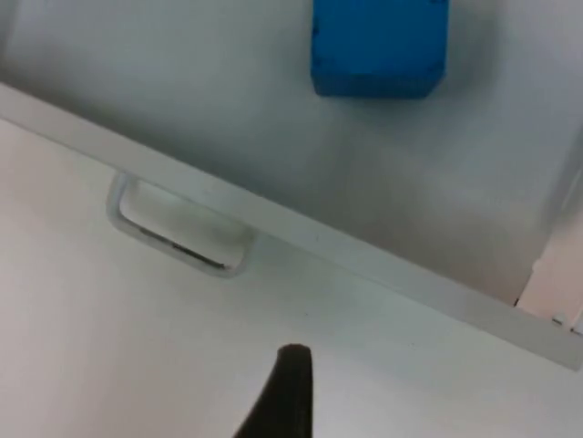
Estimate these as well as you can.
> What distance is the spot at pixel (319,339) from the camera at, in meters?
0.261 meters.
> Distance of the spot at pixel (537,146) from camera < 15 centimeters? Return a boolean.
False
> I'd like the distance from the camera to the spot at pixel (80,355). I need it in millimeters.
265 millimeters.
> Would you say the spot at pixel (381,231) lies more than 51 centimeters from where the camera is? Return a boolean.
False
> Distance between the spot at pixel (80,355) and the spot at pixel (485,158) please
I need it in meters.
0.212 meters.
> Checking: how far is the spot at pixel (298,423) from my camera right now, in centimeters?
8.4 centimeters.
